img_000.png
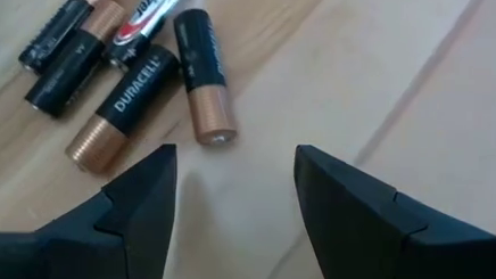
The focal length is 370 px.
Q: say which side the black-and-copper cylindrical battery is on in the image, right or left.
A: Left.
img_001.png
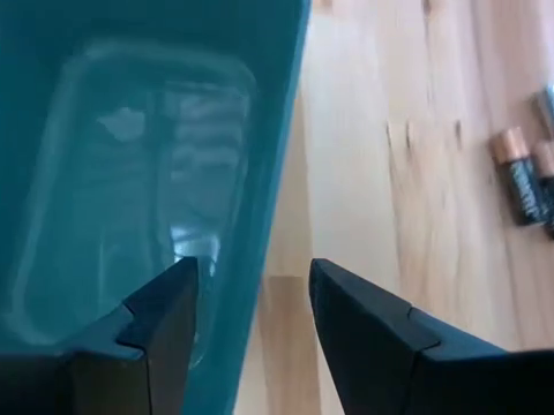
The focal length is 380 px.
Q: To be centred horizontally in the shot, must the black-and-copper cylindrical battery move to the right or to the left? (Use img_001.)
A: Left.
